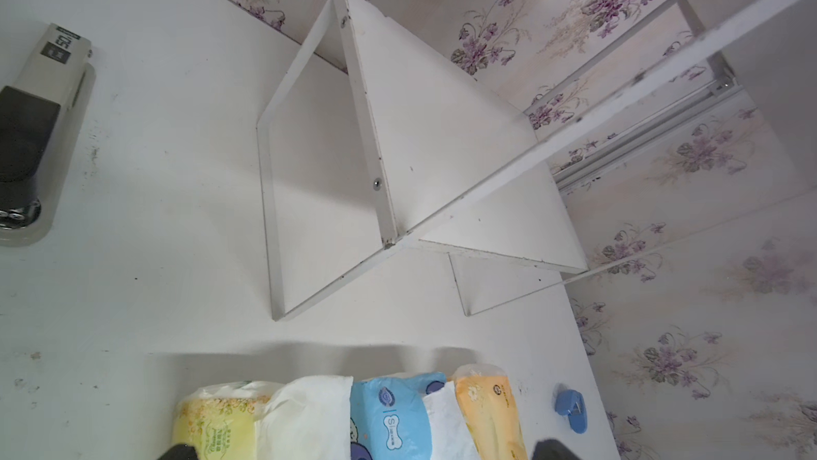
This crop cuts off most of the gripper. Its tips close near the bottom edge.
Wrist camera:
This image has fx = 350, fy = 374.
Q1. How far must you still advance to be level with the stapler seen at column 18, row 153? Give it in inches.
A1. About 5.2 in.

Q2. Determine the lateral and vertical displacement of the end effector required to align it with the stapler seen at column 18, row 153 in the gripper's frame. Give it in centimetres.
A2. 19.0 cm to the left, then 5.1 cm up.

